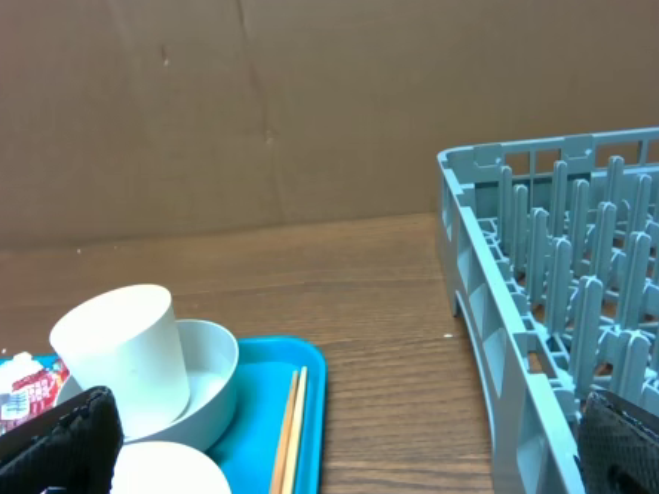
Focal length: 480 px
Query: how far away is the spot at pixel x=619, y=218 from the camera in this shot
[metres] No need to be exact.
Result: 0.46 metres
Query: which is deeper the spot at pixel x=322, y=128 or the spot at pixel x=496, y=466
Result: The spot at pixel x=322, y=128
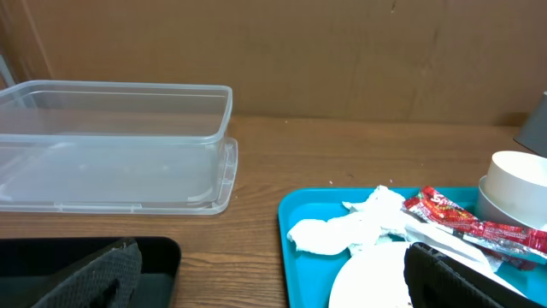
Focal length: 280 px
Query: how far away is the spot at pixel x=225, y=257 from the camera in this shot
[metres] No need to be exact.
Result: 0.29 metres
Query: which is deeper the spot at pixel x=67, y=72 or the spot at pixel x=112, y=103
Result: The spot at pixel x=67, y=72
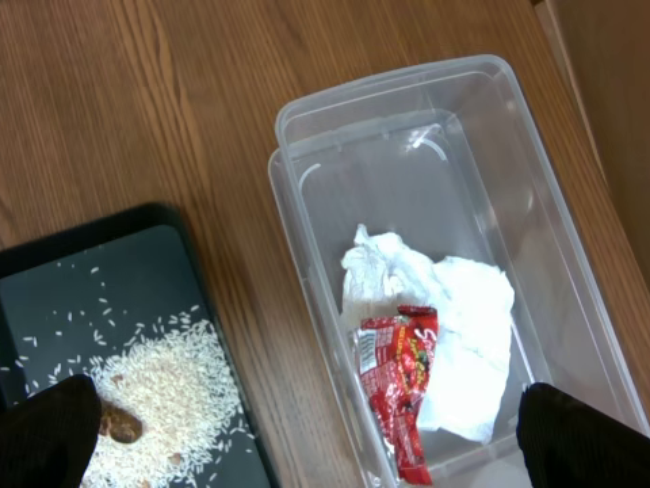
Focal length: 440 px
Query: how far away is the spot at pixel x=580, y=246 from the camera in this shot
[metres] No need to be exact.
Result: 0.33 metres
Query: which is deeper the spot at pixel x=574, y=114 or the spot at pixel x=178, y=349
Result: The spot at pixel x=574, y=114
